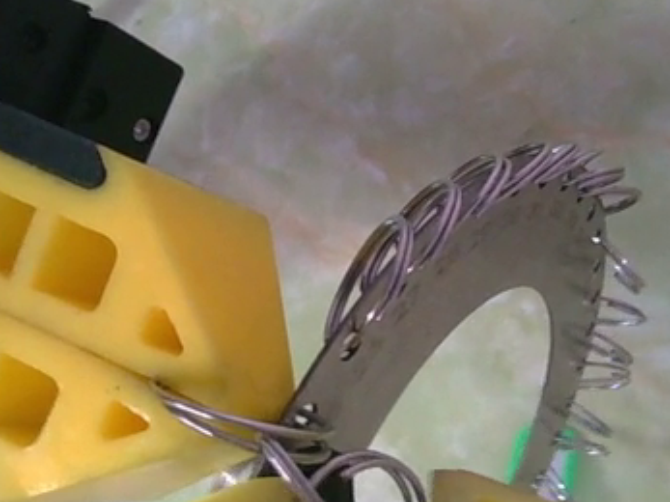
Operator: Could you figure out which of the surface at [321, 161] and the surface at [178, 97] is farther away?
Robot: The surface at [178, 97] is farther.
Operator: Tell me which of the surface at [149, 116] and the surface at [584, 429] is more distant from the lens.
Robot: The surface at [584, 429] sits farther back.
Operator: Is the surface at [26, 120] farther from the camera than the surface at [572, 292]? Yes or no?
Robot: No
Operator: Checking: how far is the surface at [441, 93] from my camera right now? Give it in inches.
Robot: Maybe 13.3 inches.
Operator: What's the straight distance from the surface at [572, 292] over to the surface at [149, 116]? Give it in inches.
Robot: I'd say 4.0 inches.
